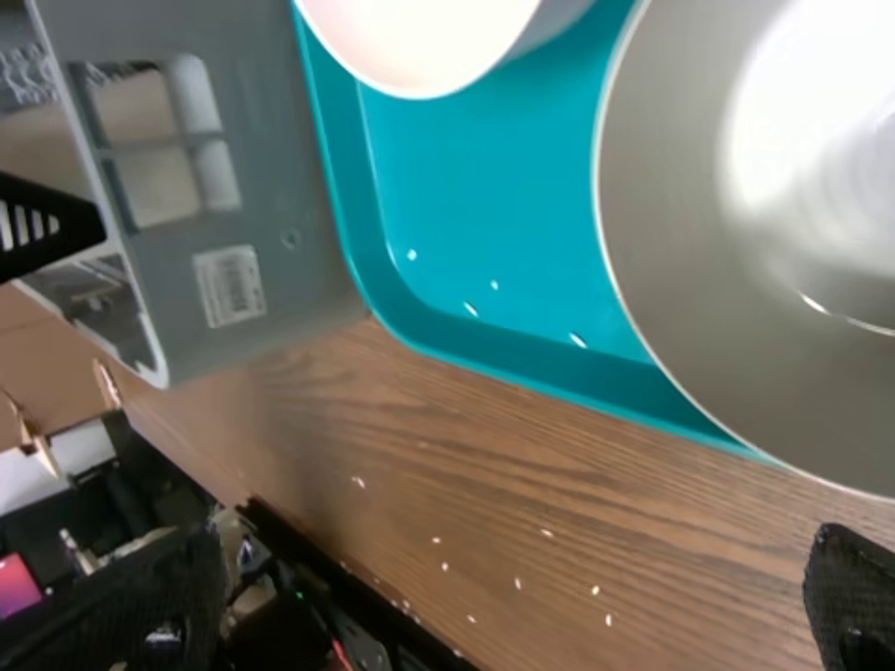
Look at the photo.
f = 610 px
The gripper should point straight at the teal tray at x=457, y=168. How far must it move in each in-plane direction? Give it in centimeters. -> 2.3 left; 3.2 up
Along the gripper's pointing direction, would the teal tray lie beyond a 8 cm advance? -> Yep
